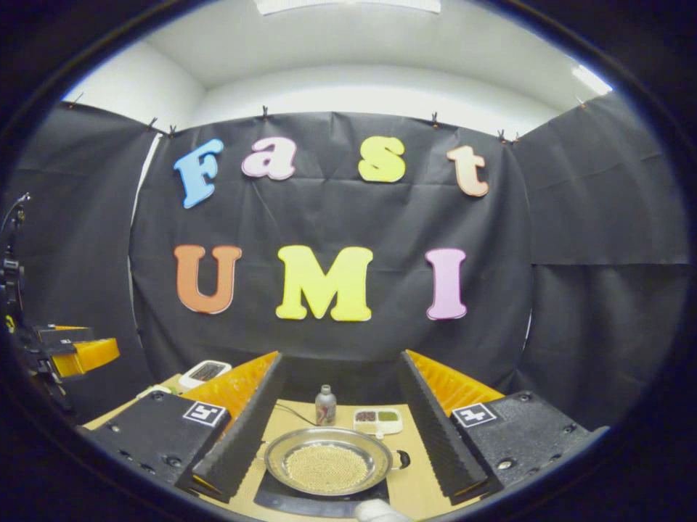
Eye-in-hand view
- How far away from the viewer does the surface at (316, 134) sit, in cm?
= 90.1
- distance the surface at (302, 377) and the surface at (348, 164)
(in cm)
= 99.1
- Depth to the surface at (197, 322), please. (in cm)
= 79.8
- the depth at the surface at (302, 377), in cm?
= 81.7
